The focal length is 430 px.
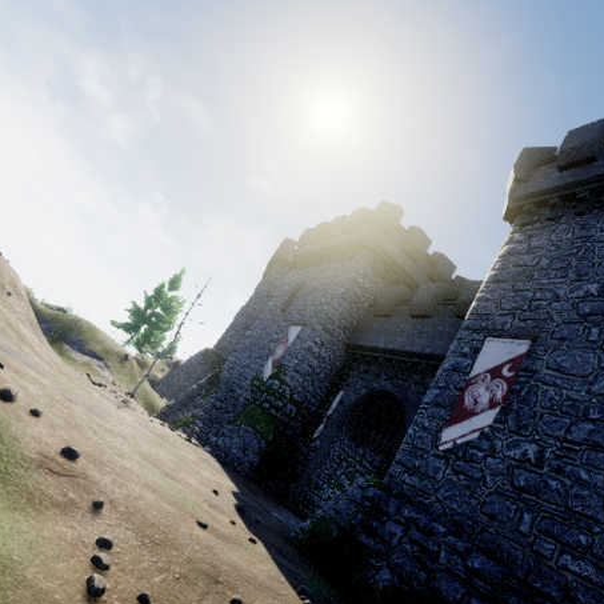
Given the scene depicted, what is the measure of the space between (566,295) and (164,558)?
1203cm

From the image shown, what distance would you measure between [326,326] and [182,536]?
17.8m

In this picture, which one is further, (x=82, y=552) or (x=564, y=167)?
(x=564, y=167)

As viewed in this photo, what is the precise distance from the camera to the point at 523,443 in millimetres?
10646

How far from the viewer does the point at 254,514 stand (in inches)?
496

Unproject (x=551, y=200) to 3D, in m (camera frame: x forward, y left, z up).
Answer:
(14.96, -9.03, 3.70)

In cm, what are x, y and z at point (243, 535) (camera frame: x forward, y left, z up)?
(947, 121, -486)

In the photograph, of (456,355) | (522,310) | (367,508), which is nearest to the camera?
(367,508)

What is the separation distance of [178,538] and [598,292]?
11753mm

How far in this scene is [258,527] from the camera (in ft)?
36.8

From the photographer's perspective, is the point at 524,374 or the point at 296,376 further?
the point at 296,376

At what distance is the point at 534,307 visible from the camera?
42.6ft

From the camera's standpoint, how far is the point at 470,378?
13085 millimetres

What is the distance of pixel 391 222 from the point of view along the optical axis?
992 inches

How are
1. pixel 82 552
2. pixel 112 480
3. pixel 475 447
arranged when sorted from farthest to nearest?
pixel 475 447 → pixel 112 480 → pixel 82 552

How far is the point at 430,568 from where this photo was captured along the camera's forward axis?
994cm

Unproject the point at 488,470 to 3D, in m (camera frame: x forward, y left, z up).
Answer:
(10.92, -4.67, -4.12)

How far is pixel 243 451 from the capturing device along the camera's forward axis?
68.0 feet

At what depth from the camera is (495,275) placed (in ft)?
50.0

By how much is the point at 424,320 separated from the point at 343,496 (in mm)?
10094

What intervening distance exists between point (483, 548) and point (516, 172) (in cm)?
1362

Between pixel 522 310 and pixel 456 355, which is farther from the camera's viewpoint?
pixel 456 355

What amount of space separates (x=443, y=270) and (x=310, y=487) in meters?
15.1
